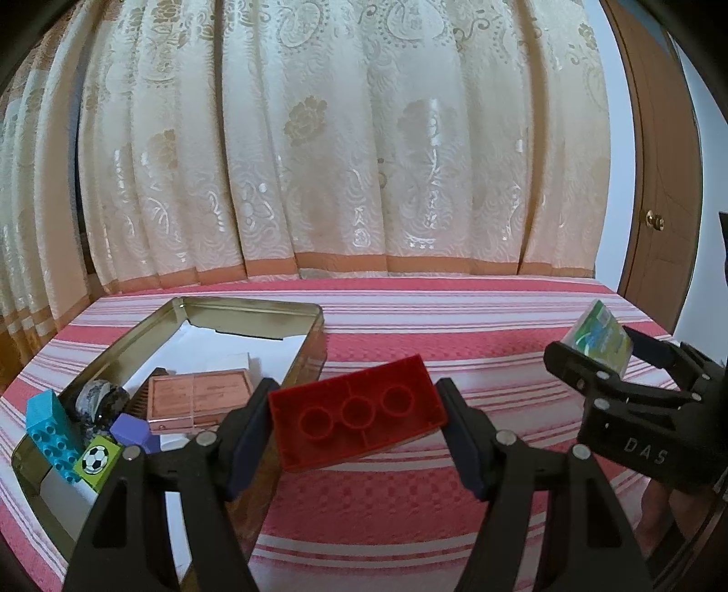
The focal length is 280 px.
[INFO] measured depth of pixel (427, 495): 5.6 inches
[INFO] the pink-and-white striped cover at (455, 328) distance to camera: 12.6 inches
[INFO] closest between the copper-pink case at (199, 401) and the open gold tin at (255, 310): the copper-pink case
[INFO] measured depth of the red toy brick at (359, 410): 3.9 inches
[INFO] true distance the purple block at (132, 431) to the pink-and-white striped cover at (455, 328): 13.1 inches
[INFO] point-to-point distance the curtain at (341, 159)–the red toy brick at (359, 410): 14.8 inches
